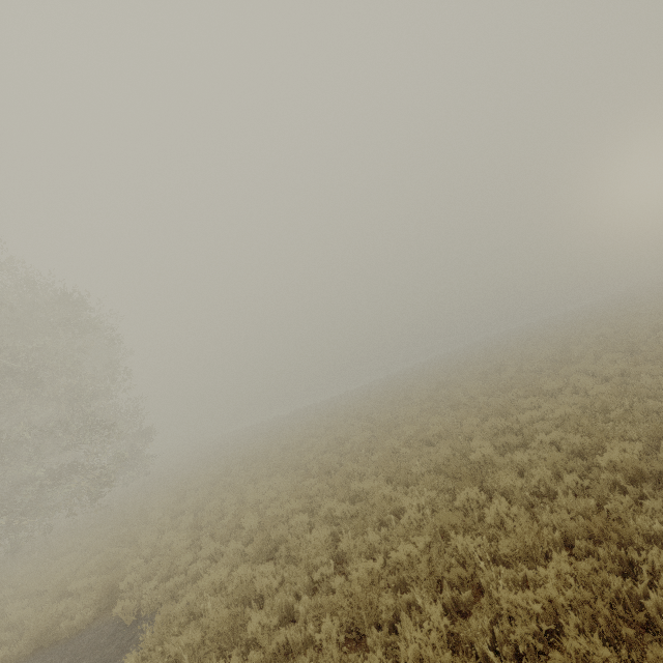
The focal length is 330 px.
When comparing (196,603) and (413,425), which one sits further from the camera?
(413,425)

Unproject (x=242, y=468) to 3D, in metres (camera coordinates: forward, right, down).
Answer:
(19.72, -5.27, 8.16)

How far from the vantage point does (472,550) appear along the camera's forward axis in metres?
5.39

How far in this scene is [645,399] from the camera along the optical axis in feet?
29.6

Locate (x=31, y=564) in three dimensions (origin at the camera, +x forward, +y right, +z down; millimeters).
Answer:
(14227, -12871, 9981)

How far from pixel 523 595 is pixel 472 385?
15346 mm

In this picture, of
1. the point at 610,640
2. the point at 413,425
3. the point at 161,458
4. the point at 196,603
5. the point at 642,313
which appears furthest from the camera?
the point at 161,458

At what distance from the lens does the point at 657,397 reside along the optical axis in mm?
9359

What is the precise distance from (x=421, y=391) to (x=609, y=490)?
58.2 feet

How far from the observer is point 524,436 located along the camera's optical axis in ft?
30.4

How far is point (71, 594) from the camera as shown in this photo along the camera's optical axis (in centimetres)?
1041

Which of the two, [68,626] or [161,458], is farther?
[161,458]

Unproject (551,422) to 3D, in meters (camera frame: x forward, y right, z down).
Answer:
(9.94, 6.60, 2.72)

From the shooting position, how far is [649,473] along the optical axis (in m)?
5.59

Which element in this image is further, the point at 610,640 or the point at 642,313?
the point at 642,313

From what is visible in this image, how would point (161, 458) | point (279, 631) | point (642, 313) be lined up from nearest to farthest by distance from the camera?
point (279, 631), point (642, 313), point (161, 458)

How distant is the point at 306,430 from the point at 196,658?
1928 cm

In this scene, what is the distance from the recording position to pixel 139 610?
8.37 metres

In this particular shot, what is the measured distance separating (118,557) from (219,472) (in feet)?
31.3

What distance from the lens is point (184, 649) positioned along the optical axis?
19.4 ft

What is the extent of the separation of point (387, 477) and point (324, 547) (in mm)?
3569
